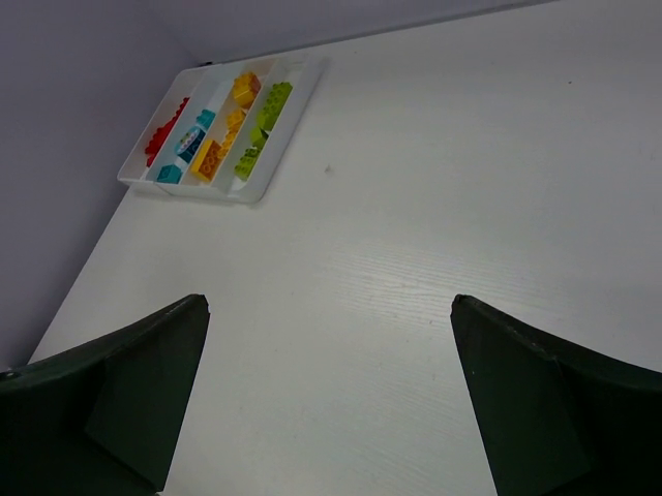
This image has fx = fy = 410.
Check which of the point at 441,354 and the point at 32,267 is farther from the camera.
The point at 32,267.
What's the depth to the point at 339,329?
43.2 cm.
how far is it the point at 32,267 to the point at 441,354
73.4 cm.
